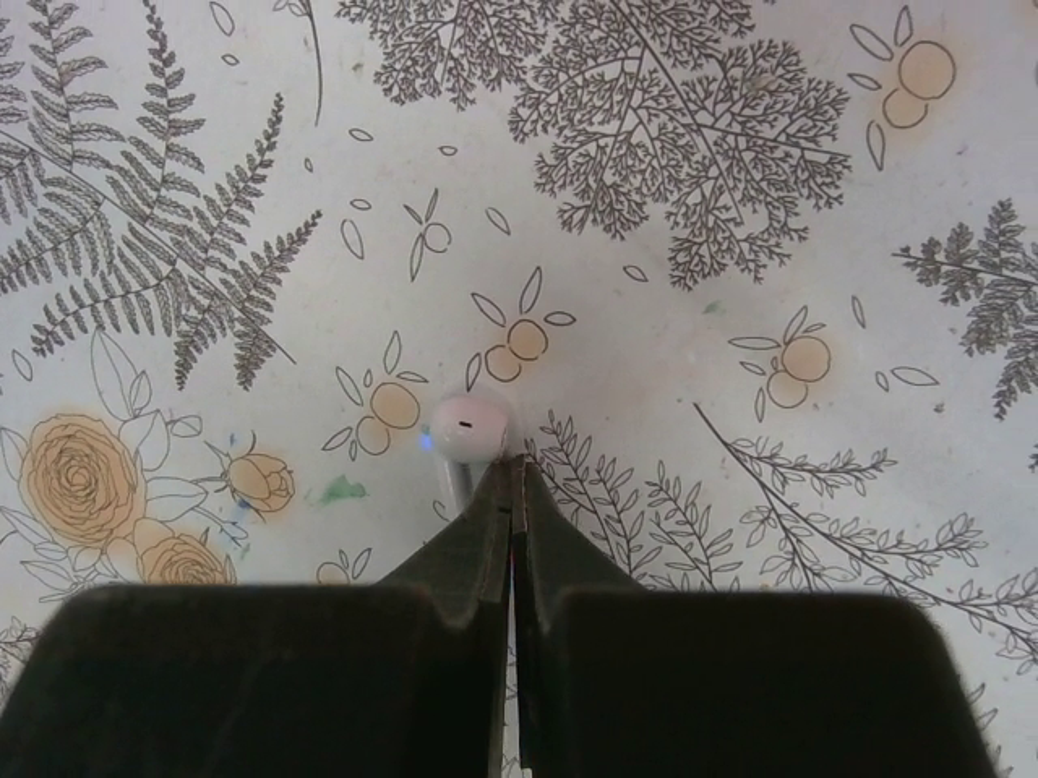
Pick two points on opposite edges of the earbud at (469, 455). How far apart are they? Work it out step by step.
Real size ≈ 1.5 cm
Opposite edges: (438, 455), (501, 455)
Size in pixels = 501 − 438 = 63 px
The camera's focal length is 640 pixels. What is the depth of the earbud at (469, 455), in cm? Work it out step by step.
Distance = focal length × real size / size in pixels = 640 × 1.5 / 63 = 15.2 cm
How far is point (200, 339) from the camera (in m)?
0.163
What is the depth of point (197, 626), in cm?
3.3
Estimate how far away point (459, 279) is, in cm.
14.8
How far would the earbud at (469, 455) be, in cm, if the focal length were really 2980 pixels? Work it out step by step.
Distance = focal length × real size / size in pixels = 2980 × 1.5 / 63 = 71.0 cm
